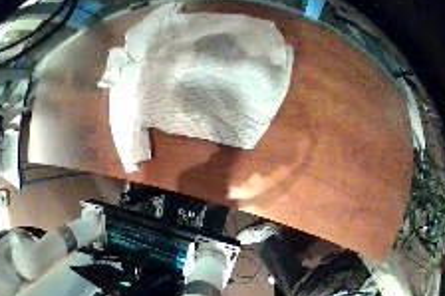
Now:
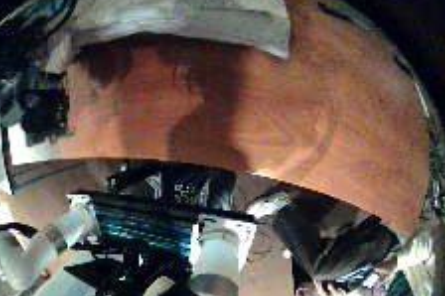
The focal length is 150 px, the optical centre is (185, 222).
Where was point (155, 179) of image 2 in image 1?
[159, 200]
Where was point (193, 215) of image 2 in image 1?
[191, 235]
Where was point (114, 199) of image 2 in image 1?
[123, 213]
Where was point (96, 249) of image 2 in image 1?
[99, 254]
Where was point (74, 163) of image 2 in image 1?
[81, 169]
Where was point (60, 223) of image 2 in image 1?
[73, 226]
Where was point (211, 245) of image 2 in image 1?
[204, 261]
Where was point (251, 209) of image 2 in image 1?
[241, 236]
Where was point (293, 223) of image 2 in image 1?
[277, 251]
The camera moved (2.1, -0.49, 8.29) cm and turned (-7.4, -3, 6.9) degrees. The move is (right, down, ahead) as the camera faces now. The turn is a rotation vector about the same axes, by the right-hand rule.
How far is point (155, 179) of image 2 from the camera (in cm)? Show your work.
In image 1: (159, 200)
Lens distortion: small
Without the rotation = (159, 200) rotated by (7.4, 3, -6.9) degrees = (163, 183)
Shift in x = 163 - 155 = 8 px, too small to triangulate
Estimated depth ≈ 75.9 cm
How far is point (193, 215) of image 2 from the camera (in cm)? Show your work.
In image 1: (191, 235)
Lens distortion: small
Without the rotation = (191, 235) rotated by (7.4, 3, -6.9) degrees = (199, 214)
Shift in x = 199 - 193 = 6 px, too small to triangulate
Estimated depth ≈ 34.2 cm
